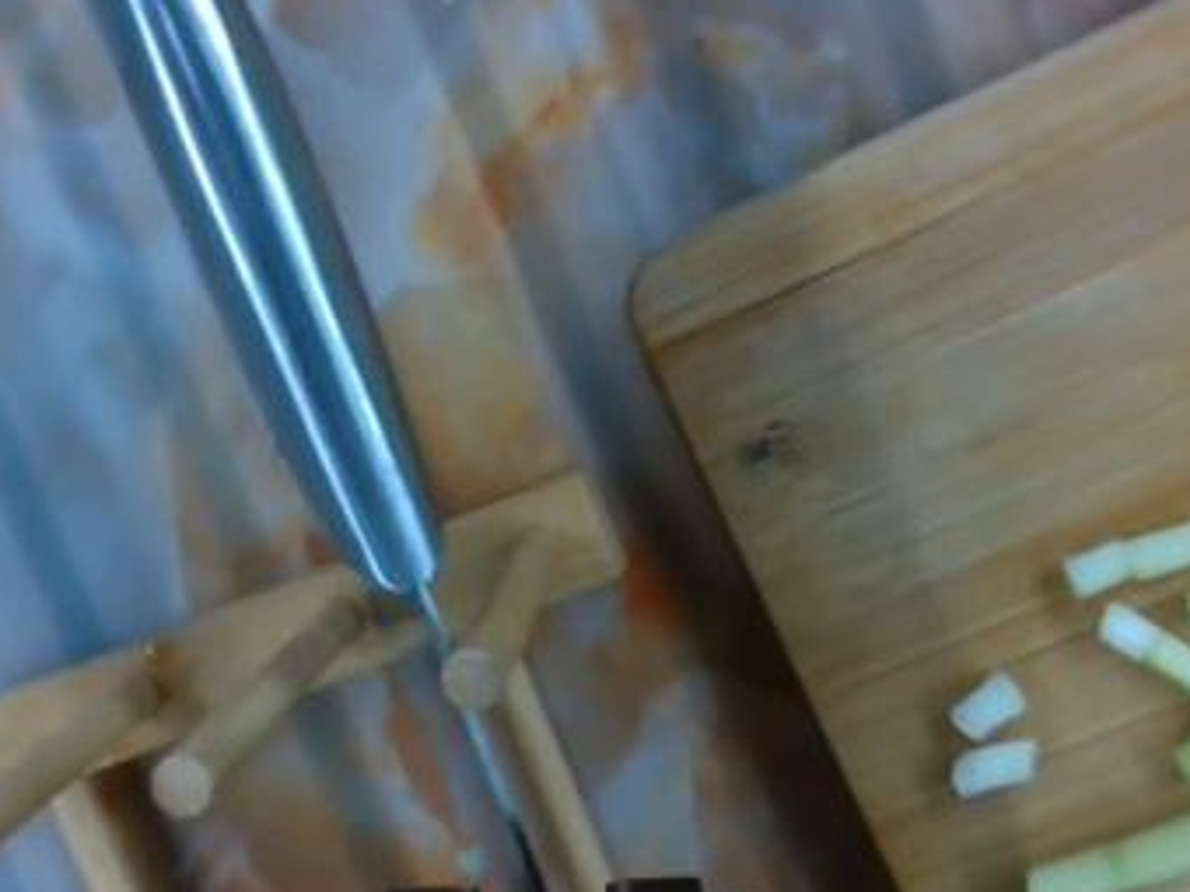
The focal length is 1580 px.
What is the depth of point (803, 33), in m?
0.302
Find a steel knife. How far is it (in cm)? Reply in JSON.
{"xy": [253, 229], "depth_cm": 22.4}
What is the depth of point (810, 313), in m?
0.293
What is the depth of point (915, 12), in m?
0.299
